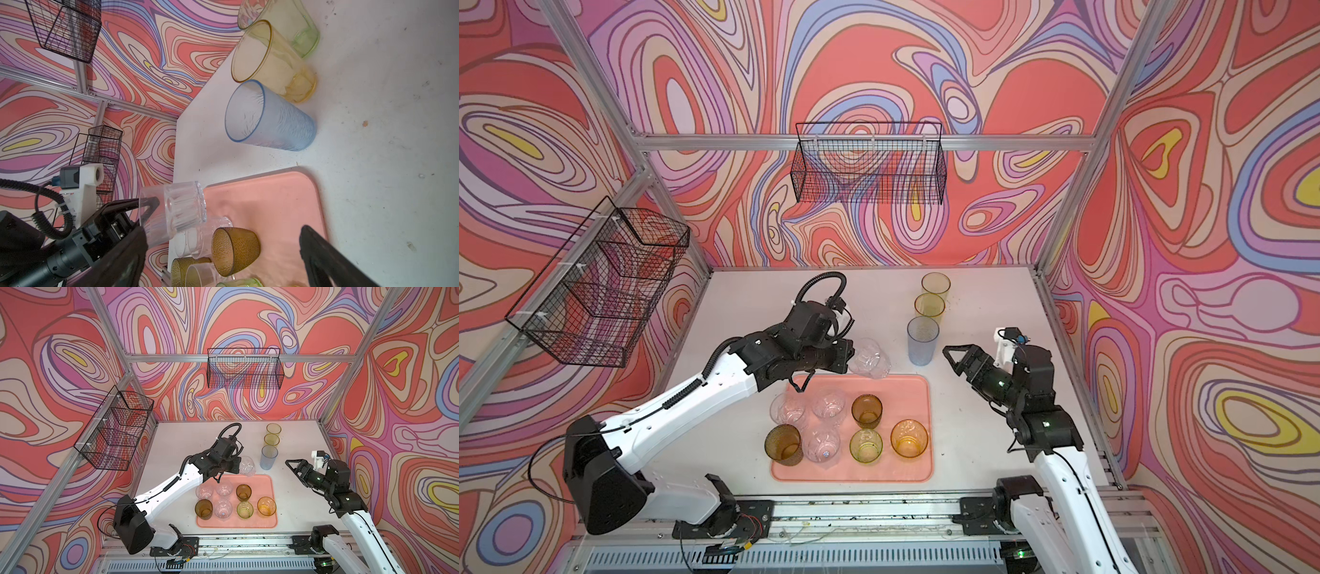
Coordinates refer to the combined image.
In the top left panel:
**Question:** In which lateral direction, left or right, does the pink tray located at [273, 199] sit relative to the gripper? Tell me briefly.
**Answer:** Right.

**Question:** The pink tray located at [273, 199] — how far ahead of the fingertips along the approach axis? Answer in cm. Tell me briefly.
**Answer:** Something like 17.3 centimetres.

